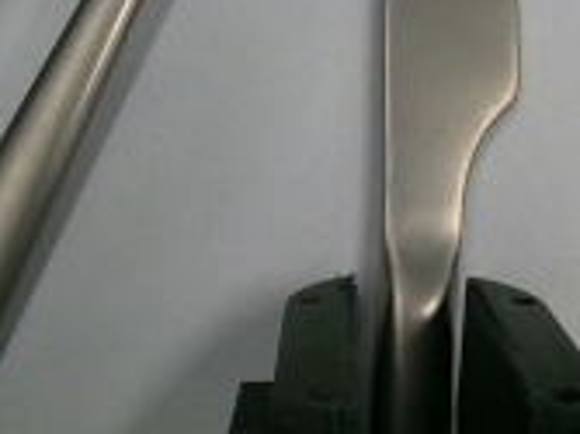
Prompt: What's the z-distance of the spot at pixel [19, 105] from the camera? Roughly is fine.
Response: Roughly 11 cm.

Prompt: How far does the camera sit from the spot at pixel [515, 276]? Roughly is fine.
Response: Roughly 11 cm.

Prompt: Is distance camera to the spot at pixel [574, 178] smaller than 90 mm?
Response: Nope.

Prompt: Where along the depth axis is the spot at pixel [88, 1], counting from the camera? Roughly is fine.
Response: Roughly 12 cm.

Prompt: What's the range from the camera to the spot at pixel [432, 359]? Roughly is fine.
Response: Roughly 9 cm.

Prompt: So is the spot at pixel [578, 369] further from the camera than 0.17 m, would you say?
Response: Nope.

